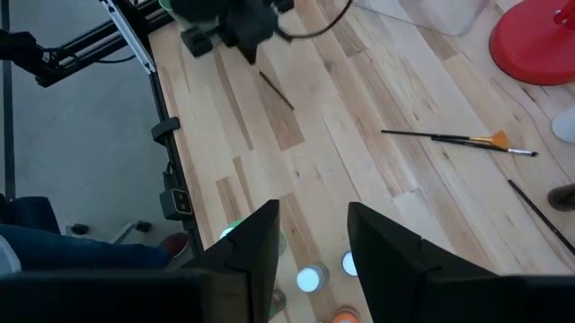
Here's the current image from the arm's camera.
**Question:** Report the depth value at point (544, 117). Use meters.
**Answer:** 0.43 m

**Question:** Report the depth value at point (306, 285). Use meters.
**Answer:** 0.35 m

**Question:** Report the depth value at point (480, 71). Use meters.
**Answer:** 0.47 m

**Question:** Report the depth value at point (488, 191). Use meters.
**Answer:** 0.42 m

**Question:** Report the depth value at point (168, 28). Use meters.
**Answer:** 0.66 m

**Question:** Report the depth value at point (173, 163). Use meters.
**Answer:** 0.56 m

